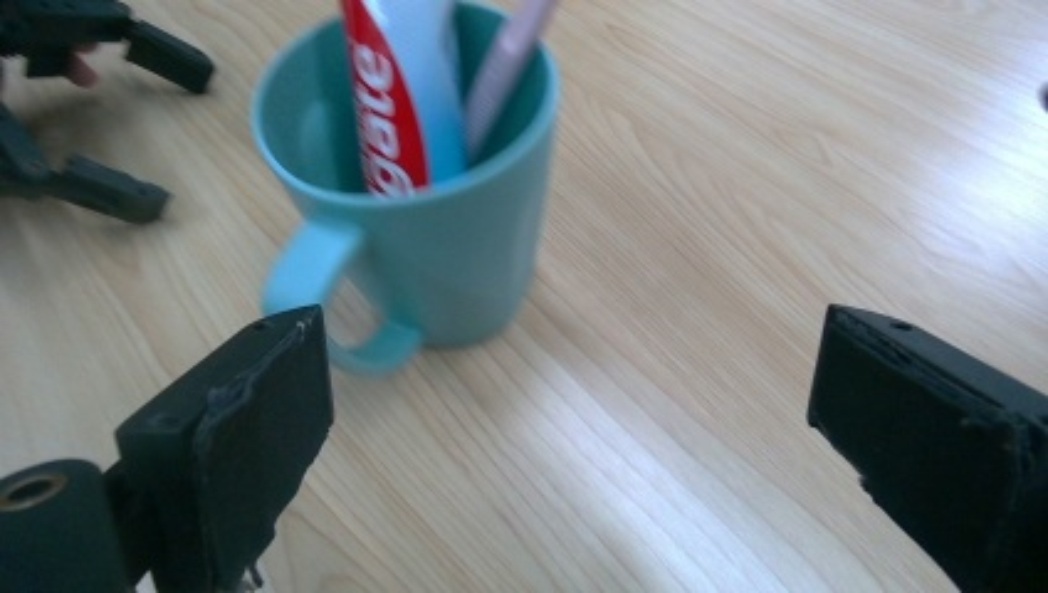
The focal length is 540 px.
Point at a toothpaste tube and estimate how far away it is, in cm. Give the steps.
Pixel: (399, 30)
Endpoints: (354, 100), (458, 91)
Size in pixels = sqrt((458 - 354)^2 + (100 - 91)^2) = 104 px
Physical size ≈ 3.1 cm
Depth = focal length * physical size / size in pixels = 540 * 3.1 / 104 = 16.1 cm
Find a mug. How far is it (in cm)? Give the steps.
Pixel: (431, 250)
Endpoints: (285, 186), (540, 222)
Size in pixels = sqrt((540 - 285)^2 + (222 - 186)^2) = 258 px
Physical size ≈ 7.7 cm
Depth = focal length * physical size / size in pixels = 540 * 7.7 / 258 = 16.1 cm
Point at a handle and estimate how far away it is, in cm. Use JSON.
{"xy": [325, 245], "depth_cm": 13.8}
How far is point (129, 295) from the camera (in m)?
0.24
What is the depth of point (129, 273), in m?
0.25
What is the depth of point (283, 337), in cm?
7.7
